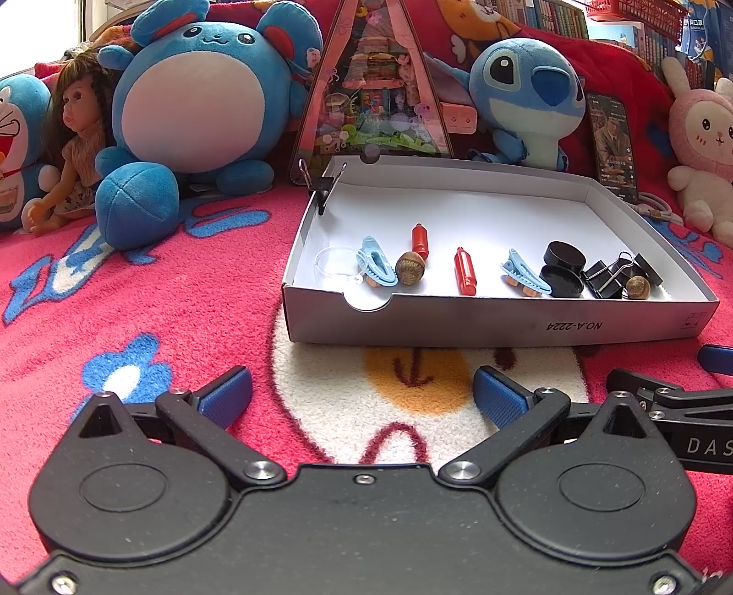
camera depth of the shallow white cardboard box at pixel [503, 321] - 15 centimetres
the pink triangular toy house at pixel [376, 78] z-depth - 30 centimetres
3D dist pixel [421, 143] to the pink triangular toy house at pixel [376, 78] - 8 centimetres
